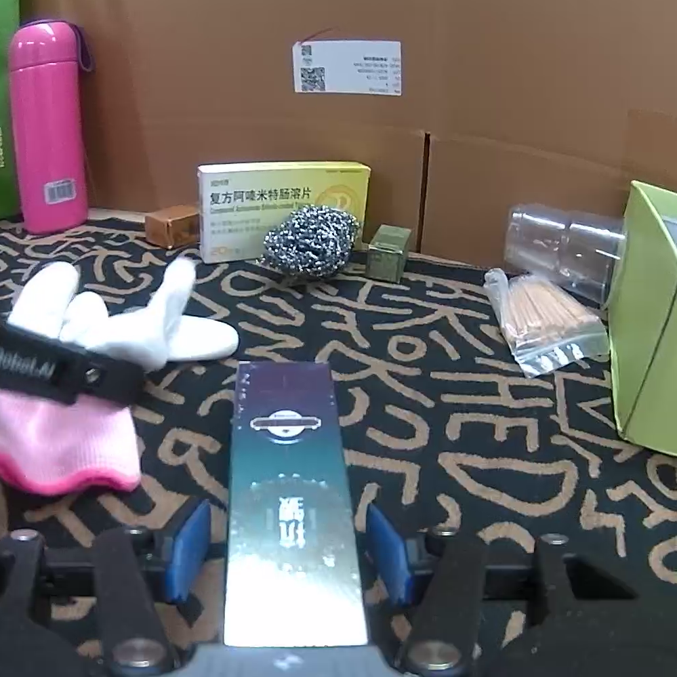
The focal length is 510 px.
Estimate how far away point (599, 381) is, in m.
0.239
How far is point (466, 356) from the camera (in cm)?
25.6
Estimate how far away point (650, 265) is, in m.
0.197
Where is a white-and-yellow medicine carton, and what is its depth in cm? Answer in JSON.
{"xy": [280, 207], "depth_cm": 33.0}
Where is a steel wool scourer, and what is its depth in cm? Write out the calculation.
Position in the image: (312, 240)
Edges: (267, 232), (350, 253)
Apparent size = √((350 − 267)² + (253 − 232)²) = 86 px
Actual size ≈ 5.2 cm
Depth = focal length × actual size / apparent size = 510 × 5.2 / 86 = 30.8 cm
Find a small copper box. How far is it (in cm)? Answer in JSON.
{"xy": [171, 226], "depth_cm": 35.2}
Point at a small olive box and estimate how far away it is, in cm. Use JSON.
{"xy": [389, 253], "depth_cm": 30.8}
